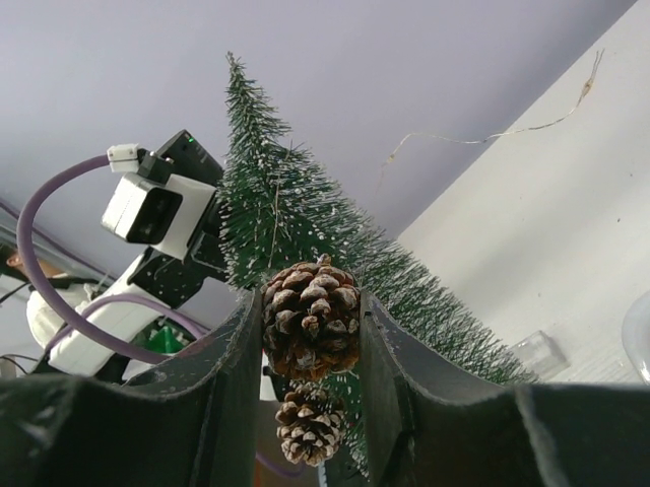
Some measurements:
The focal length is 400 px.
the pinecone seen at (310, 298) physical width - 2.7 centimeters.
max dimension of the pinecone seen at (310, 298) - 4.2 centimeters.
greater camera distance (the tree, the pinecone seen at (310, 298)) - The tree.
